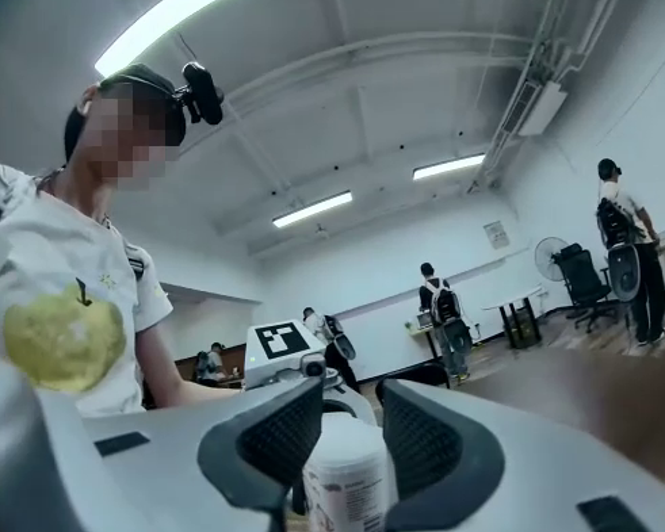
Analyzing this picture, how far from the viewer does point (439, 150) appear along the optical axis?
288.4 centimetres

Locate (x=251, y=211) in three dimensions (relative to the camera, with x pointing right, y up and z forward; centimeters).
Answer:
(-137.6, 91.7, 334.3)

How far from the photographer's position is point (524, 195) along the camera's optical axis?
2.824 metres

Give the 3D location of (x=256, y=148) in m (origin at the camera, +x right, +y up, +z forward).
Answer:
(-0.957, 1.462, 2.324)

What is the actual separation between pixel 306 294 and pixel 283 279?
0.607 meters

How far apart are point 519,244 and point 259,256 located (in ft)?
17.576

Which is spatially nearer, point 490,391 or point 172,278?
point 490,391

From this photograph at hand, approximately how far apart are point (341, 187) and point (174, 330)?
5167 mm

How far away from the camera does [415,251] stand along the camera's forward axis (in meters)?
3.668

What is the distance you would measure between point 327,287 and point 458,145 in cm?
347.3

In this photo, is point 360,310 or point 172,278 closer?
point 172,278

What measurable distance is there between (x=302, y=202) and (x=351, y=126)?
1289 mm

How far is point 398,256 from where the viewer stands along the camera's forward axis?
3724mm

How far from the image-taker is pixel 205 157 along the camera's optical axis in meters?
2.198

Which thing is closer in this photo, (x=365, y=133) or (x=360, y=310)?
(x=365, y=133)

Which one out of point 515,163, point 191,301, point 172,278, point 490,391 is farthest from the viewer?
point 191,301

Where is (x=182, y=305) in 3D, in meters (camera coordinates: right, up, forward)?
(-3.726, -0.919, 4.470)

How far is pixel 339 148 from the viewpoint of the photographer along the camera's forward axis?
2.653 metres

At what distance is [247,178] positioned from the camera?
2720mm

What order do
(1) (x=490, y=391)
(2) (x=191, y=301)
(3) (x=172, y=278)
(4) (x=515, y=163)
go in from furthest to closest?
(2) (x=191, y=301) → (4) (x=515, y=163) → (3) (x=172, y=278) → (1) (x=490, y=391)

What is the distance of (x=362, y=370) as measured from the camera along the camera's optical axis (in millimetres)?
3442

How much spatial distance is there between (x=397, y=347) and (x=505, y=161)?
4139mm

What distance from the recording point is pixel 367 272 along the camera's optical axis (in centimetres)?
381.2
